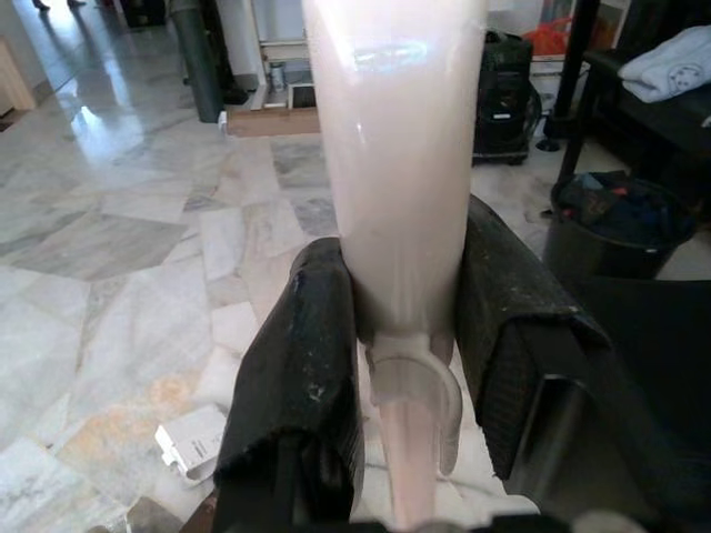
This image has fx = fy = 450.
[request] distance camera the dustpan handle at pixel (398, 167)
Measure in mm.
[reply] 64 millimetres.
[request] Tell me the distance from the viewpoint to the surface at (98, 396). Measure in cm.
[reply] 100.0 centimetres.
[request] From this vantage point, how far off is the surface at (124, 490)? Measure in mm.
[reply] 844 millimetres.
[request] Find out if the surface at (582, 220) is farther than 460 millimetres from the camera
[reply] Yes.
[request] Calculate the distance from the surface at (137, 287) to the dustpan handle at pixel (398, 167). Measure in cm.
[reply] 135.8 centimetres.
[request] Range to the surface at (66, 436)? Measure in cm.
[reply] 93.0 centimetres.
